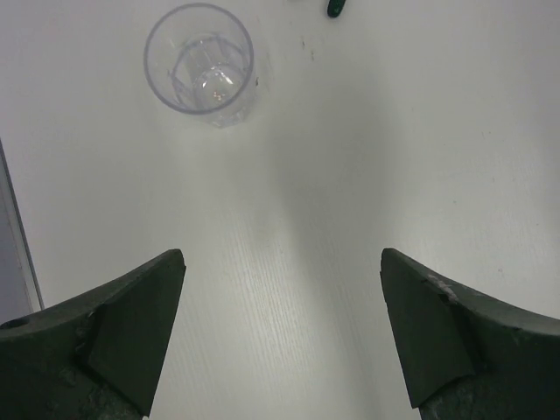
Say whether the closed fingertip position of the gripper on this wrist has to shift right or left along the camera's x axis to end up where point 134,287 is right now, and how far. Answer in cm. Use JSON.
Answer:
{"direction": "left", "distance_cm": 4.2}

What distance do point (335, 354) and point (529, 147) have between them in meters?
0.281

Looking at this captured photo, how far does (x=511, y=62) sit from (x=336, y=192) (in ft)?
0.700

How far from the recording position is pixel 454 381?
0.084 metres

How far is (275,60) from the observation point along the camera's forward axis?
1.116 ft

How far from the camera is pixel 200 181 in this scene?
344 mm

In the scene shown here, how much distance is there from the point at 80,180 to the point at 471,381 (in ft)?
1.241

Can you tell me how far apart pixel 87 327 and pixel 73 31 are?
38.5cm

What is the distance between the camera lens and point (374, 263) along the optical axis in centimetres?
33.9

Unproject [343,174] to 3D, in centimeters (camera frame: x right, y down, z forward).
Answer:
(5.7, -3.4, 33.8)

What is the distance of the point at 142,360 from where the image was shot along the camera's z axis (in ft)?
0.341

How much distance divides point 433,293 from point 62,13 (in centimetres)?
43.4

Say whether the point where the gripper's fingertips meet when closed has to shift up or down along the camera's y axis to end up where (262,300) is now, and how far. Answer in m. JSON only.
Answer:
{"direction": "down", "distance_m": 0.073}

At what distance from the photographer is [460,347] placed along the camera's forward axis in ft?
0.265

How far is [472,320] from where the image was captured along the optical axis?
7.6 centimetres

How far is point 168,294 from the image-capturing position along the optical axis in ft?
0.419

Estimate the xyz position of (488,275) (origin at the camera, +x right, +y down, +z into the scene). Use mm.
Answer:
(201, 65, 334)

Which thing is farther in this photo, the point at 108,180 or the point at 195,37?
the point at 108,180

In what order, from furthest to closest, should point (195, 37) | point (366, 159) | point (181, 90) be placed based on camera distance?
point (366, 159)
point (181, 90)
point (195, 37)

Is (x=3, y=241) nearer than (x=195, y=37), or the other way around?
(x=195, y=37)

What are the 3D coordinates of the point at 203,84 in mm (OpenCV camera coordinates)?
(-82, -125, 340)

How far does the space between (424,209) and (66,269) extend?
37.0 cm

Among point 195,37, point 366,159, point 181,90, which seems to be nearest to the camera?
point 195,37

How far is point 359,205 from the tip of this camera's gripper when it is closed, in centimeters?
20.5

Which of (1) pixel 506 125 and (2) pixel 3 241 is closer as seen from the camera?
(1) pixel 506 125

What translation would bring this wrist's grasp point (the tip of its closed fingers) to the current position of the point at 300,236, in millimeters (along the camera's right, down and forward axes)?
(18, 8, 192)

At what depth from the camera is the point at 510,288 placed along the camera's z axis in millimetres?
334
